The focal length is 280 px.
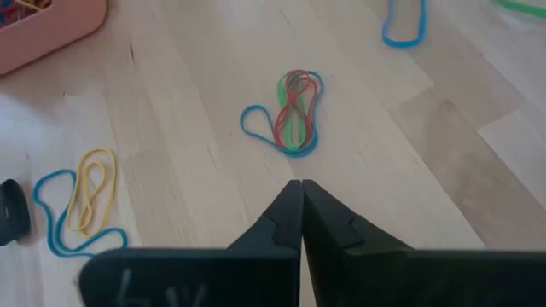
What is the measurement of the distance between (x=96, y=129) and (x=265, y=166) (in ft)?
0.601

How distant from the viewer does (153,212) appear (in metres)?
0.239

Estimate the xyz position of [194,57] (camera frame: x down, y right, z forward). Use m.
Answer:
(-0.099, -0.081, 0.289)

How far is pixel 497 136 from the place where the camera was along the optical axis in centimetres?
20.9

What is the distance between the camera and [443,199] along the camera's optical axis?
7.96 inches

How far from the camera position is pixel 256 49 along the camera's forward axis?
0.278 m

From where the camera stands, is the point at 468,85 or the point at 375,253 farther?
the point at 468,85

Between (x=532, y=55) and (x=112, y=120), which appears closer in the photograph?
(x=532, y=55)

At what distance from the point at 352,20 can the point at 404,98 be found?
0.316ft

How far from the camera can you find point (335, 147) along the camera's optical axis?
0.230 m

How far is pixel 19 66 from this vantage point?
32.3cm

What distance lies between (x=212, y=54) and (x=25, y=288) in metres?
0.271

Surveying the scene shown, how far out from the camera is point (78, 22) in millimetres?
303

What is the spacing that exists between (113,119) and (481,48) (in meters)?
0.350

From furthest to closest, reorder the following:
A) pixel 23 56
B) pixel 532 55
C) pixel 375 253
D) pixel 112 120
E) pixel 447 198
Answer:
pixel 23 56 > pixel 112 120 > pixel 532 55 > pixel 447 198 > pixel 375 253

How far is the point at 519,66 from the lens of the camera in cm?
22.4

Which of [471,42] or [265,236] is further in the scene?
[471,42]

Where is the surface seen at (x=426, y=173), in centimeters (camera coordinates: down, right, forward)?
(1.6, 11.9, 21.0)

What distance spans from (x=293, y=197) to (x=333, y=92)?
179 millimetres

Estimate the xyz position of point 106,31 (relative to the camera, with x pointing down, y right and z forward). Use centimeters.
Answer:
(-14.4, -19.7, 32.7)

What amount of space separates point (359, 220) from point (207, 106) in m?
0.220

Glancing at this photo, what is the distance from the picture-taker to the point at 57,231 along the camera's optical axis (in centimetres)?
24.8

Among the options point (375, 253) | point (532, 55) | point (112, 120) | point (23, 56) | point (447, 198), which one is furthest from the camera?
point (23, 56)
